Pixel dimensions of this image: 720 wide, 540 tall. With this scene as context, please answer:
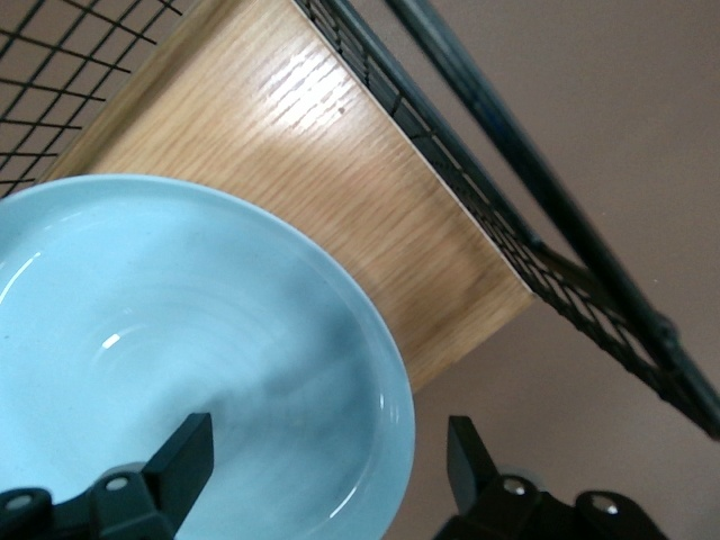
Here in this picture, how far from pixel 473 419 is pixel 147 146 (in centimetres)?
31.6

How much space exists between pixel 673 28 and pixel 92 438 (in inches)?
15.59

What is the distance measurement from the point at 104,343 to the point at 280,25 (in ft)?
0.429

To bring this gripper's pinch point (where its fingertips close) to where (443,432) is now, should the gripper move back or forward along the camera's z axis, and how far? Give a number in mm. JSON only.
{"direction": "forward", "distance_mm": 202}

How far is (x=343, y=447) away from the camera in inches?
6.89

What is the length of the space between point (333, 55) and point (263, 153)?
4.0 cm

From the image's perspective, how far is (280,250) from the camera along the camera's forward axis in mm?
149

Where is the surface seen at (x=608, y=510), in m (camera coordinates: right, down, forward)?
(0.054, 0.053, 0.095)

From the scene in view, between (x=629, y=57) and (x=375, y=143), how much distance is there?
0.788ft

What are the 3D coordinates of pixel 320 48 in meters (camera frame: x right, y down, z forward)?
(-0.014, -0.072, 0.140)

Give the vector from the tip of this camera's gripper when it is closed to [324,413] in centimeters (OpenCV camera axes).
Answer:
(-0.4, -0.4, 0.8)

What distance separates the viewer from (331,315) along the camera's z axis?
0.517ft

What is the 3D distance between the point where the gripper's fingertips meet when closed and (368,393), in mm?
19

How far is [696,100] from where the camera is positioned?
291 mm

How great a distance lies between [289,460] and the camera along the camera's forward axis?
0.579ft

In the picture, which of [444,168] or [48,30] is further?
[48,30]

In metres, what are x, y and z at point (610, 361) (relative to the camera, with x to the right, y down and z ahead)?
(0.196, 0.071, 0.343)

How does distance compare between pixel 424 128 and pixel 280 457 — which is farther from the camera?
pixel 280 457

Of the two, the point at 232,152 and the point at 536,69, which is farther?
the point at 536,69

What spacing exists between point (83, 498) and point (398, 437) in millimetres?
101

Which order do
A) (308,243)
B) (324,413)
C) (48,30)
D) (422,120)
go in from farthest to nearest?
1. (48,30)
2. (324,413)
3. (308,243)
4. (422,120)

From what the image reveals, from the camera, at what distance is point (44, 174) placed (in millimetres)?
151

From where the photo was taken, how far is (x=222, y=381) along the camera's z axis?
0.167 m

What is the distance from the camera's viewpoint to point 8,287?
0.512 ft

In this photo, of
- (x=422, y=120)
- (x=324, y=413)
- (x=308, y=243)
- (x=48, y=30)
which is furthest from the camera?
(x=48, y=30)

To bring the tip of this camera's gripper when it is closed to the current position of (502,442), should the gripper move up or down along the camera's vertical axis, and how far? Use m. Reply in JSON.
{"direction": "down", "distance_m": 0.085}

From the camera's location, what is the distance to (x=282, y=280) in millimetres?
154
